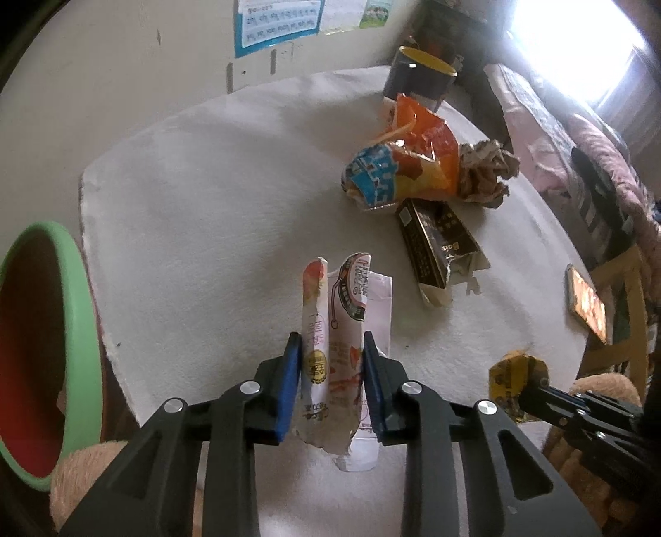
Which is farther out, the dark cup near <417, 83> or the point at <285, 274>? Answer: dark cup near <417, 83>
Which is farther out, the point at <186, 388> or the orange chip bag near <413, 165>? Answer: orange chip bag near <413, 165>
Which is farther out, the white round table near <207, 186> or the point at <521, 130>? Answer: point at <521, 130>
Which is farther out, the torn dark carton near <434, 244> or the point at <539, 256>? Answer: point at <539, 256>
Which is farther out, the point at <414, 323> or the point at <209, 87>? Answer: point at <209, 87>
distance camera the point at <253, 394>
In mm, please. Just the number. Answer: 74
